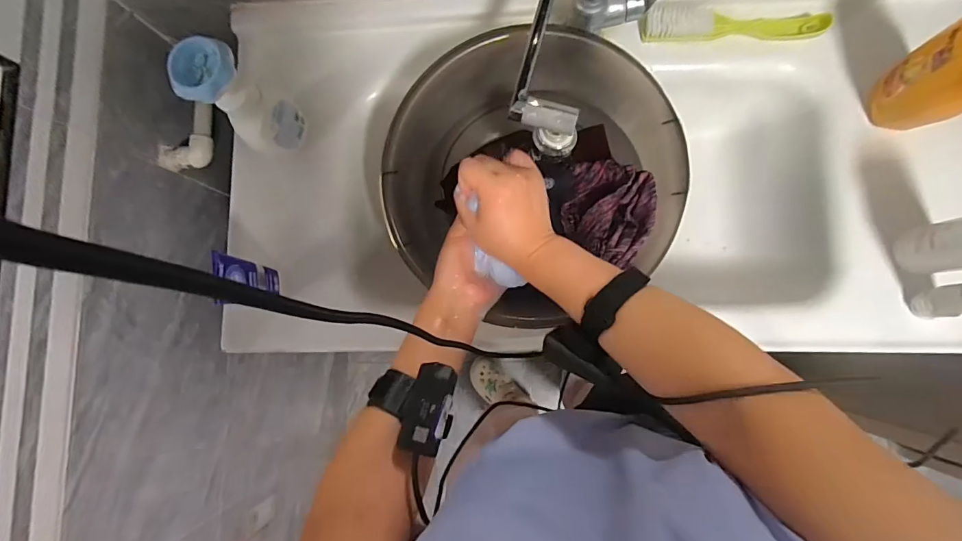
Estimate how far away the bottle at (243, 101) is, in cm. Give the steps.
Edges: (170, 50), (302, 142)
True size parallel to the image plane ~ 20.4 cm
Size in pixels = sqrt((302 - 170)**2 + (142 - 50)**2) = 161 px
Focal length ~ 440 px
Depth = focal length * true size / size in pixels = 440 * 20.4 / 161 = 55.8 cm
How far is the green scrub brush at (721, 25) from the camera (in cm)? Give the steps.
Edges: (638, 22), (832, 22)
True size parallel to the image plane ~ 26.1 cm
Size in pixels = 832 - 638 = 194 px
Depth = focal length * true size / size in pixels = 440 * 26.1 / 194 = 59.2 cm
